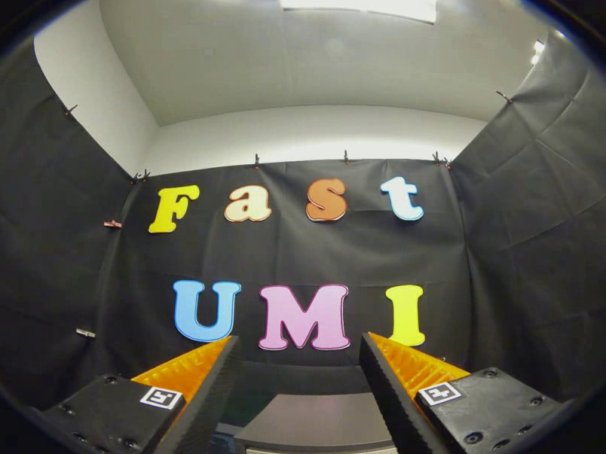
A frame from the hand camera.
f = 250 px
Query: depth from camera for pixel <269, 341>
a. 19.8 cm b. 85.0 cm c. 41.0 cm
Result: b. 85.0 cm
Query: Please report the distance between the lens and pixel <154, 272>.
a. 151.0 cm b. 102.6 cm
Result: b. 102.6 cm
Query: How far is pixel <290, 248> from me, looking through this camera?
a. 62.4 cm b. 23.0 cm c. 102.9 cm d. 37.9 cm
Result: c. 102.9 cm
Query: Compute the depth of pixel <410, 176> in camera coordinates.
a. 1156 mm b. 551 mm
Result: a. 1156 mm
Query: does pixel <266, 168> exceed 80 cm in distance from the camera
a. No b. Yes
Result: b. Yes
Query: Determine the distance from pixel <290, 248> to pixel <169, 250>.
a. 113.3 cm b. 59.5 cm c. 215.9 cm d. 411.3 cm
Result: b. 59.5 cm
